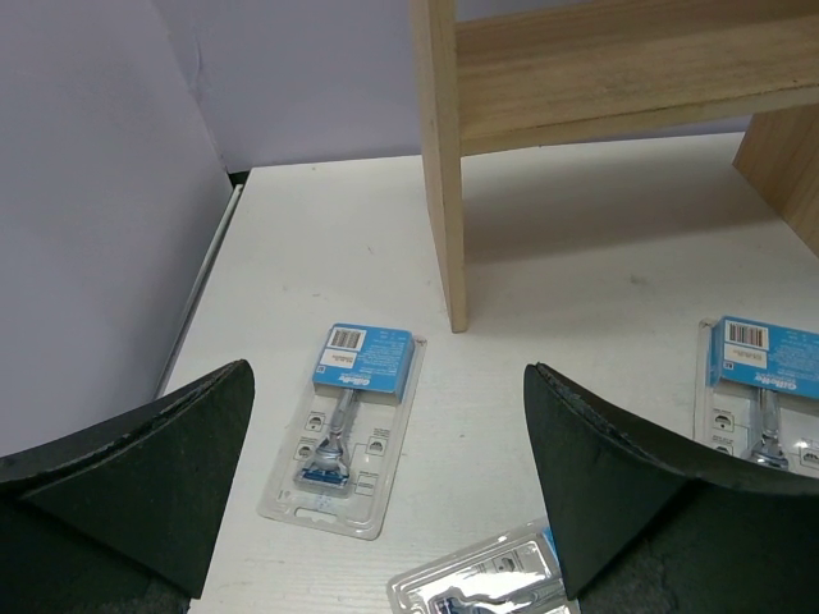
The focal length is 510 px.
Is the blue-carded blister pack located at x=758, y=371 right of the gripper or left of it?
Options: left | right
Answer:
right
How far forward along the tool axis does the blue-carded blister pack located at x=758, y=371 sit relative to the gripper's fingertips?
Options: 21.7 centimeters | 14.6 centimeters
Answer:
14.6 centimeters
